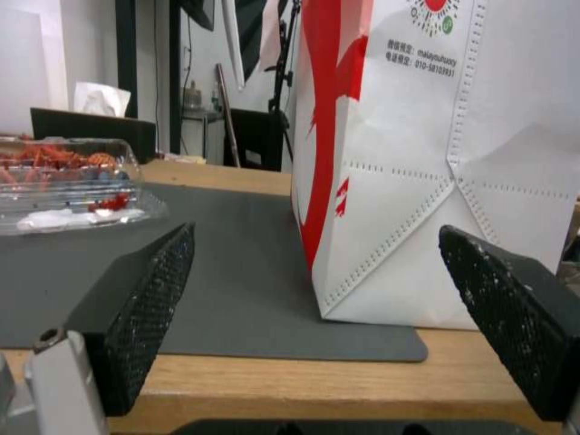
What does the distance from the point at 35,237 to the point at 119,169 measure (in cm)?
19.1

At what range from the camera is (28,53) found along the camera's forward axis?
66.6 centimetres

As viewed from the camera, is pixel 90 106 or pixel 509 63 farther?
pixel 90 106

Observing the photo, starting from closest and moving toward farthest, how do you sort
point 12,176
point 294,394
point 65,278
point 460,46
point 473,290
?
point 473,290
point 294,394
point 460,46
point 65,278
point 12,176

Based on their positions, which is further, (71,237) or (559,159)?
(71,237)

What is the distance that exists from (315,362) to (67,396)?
0.496 ft

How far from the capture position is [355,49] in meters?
0.197

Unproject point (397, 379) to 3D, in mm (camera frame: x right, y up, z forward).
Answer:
(67, -78, 185)

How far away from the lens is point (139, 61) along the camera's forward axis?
1.061 metres

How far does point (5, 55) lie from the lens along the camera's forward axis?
2.181 ft

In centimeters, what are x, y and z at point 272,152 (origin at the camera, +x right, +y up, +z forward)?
(-14.8, 36.3, 224.0)

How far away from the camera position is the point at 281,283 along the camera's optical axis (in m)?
0.276

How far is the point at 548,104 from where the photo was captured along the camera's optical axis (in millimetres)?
210

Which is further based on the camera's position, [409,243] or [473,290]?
[409,243]

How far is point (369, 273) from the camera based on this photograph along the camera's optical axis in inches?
8.85

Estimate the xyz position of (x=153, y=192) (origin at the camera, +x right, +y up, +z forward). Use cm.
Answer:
(-23.6, 3.0, 49.9)

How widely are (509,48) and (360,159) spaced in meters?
0.118

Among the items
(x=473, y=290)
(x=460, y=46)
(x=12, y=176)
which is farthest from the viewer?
(x=12, y=176)

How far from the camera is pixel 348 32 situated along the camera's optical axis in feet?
0.690

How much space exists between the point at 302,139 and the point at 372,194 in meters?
0.136

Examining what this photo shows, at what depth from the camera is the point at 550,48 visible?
0.204m

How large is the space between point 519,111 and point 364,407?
19.1 cm

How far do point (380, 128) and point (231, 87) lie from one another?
2.739 meters
